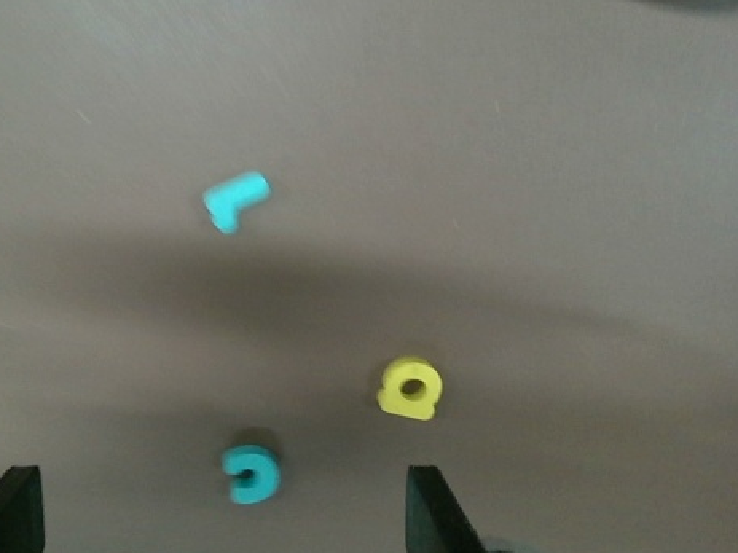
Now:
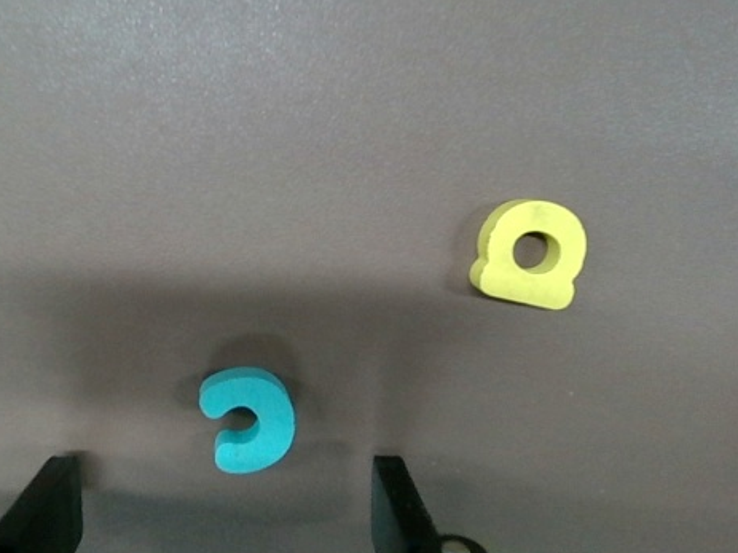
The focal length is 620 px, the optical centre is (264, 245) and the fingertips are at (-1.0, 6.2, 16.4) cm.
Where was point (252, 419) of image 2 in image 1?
[253, 474]
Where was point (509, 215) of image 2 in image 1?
[398, 369]
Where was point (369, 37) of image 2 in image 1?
[322, 273]
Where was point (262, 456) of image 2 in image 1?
[258, 495]
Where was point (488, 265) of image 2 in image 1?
[385, 397]
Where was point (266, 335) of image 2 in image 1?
[263, 428]
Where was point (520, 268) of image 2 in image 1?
[404, 398]
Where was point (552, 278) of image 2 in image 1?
[422, 403]
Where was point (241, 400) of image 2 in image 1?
[247, 465]
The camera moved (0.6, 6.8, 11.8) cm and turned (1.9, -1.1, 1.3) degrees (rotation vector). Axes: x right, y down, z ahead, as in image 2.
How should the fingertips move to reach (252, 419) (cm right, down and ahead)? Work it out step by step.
In image 1: (253, 474)
Lens distortion: small
With the camera's turn undone = (253, 474) rotated by (-1.9, 1.1, -1.3) degrees = (270, 498)
Shift in y = 498 - 419 = 79 px
Pixels from centre = 498 - 245 = 253 px
Depth = (focal length * move down - pixels from centre * move ahead) / shift = (620 * 6.8 - 253 * 11.8) / 79 = (4216 - 2985.4) / 79 = 1230.6 / 79 = 15.6 cm
Right of the camera = (x - centre x) * depth / focal length = (252 - 264) * 15.6 / 620 = -0.3 cm
Down from the camera = (y - centre y) * depth / focal length = (419 - 245) * 15.6 / 620 = 4.4 cm
From the fingertips = (right, down, depth) - fingertips = (-0.3, 4.4, 15.6) - (-1.0, 6.2, 16.4) = (0.7, -1.8, -0.8) cm
Between the fingers? no
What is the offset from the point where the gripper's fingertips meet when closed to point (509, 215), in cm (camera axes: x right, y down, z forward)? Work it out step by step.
In image 1: (398, 369)
Lens distortion: small
With the camera's turn undone = (398, 369) rotated by (-1.9, 1.1, -1.3) degrees = (415, 388)
Shift in y = 388 - 215 = 173 px
Pixels from centre = 388 - 245 = 143 px
Depth = (focal length * move down - pixels from centre * move ahead) / shift = (620 * 6.8 - 143 * 11.8) / 173 = (4216 - 1687.4) / 173 = 2528.6 / 173 = 14.6 cm
Right of the camera = (x - centre x) * depth / focal length = (509 - 264) * 14.6 / 620 = 5.8 cm
Down from the camera = (y - centre y) * depth / focal length = (215 - 245) * 14.6 / 620 = -0.7 cm
From the fingertips = (right, down, depth) - fingertips = (5.8, -0.7, 14.6) - (-1.0, 6.2, 16.4) = (6.8, -6.9, -1.8) cm
Between the fingers? no
